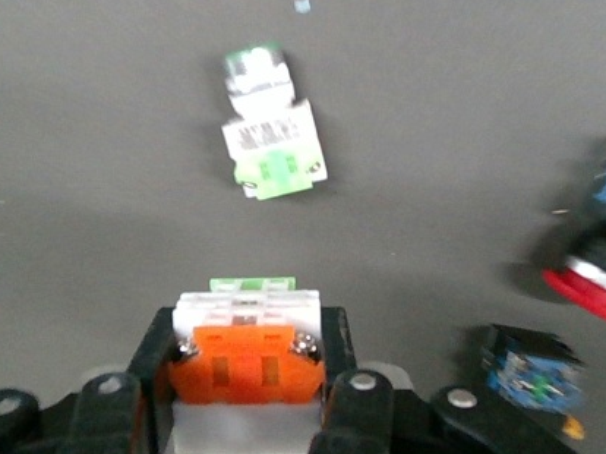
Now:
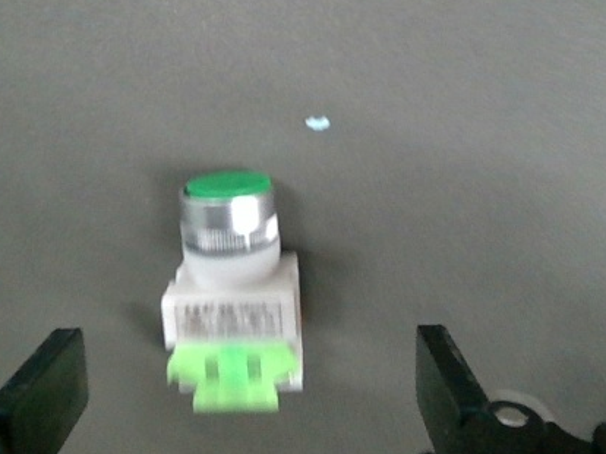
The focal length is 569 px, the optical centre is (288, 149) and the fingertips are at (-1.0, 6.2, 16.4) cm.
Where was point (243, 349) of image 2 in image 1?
[282, 151]
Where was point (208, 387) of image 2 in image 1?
[264, 181]
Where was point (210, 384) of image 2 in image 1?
[265, 179]
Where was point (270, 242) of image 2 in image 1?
[285, 82]
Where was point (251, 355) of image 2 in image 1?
[288, 154]
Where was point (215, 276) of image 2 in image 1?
[255, 106]
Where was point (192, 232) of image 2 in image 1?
[233, 82]
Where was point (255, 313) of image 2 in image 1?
[285, 125]
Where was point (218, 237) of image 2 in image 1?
[251, 80]
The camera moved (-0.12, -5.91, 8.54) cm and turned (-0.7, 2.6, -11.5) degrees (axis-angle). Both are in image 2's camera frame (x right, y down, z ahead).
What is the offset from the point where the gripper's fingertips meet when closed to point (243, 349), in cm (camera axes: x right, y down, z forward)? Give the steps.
Match in image 1: (282, 151)
Lens distortion: small
With the camera's turn undone = (282, 151) rotated by (0.7, -2.6, 11.5) degrees = (257, 140)
Shift in y = 140 - 349 = -209 px
Pixels from centre = 140 - 149 = -9 px
Depth = (focal length · move down - pixels from centre · move ahead) / shift = (569 · (-5.91) - (-9) · 8.54) / (-209) = (-3362.79 - (-76.86)) / (-209) = -3285.93 / (-209) = 15.7 cm
Right of the camera = (x - centre x) · depth / focal length = (243 - 288) · 15.7 / 569 = -1.2 cm
Down from the camera = (y - centre y) · depth / focal length = (349 - 149) · 15.7 / 569 = 5.5 cm
From the fingertips = (right, down, depth) - fingertips = (-1.2, 5.5, 15.7) - (-1.0, 6.2, 16.4) = (-0.2, -0.7, -0.7) cm
Between the fingers? yes
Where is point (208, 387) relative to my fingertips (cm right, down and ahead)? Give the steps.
Match in image 1: (264, 181)
Lens distortion: small
With the camera's turn undone = (264, 181) rotated by (0.7, -2.6, 11.5) degrees = (233, 166)
Shift in y = 166 - 387 = -221 px
Pixels from centre = 166 - 149 = 17 px
Depth = (focal length · move down - pixels from centre · move ahead) / shift = (569 · (-5.91) - 17 · 8.54) / (-221) = (-3362.79 - 145.18) / (-221) = -3507.97 / (-221) = 15.9 cm
Right of the camera = (x - centre x) · depth / focal length = (208 - 288) · 15.9 / 569 = -2.2 cm
Down from the camera = (y - centre y) · depth / focal length = (387 - 149) · 15.9 / 569 = 6.7 cm
From the fingertips = (right, down, depth) - fingertips = (-2.2, 6.7, 15.9) - (-1.0, 6.2, 16.4) = (-1.2, 0.5, -0.5) cm
Between the fingers? yes
